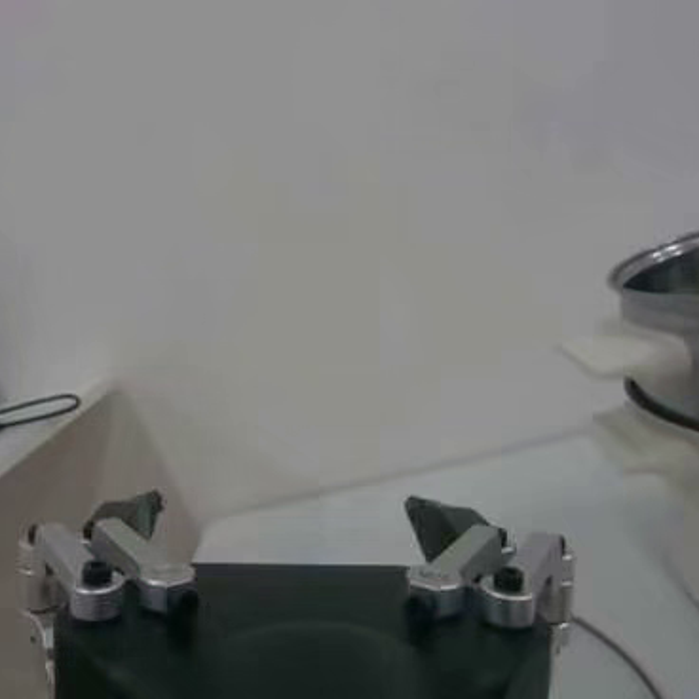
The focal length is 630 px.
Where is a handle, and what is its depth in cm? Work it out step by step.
Position in the image: (627, 350)
Edge pixels: (561, 350), (688, 350)
Apparent size = 688 − 561 = 127 px
Physical size ≈ 6.7 cm
Distance from the camera = focal length × physical size ÷ apparent size = 630 × 6.7 ÷ 127 = 33.2 cm
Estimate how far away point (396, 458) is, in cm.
73.2
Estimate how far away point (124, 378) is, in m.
0.761
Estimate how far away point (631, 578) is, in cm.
44.8
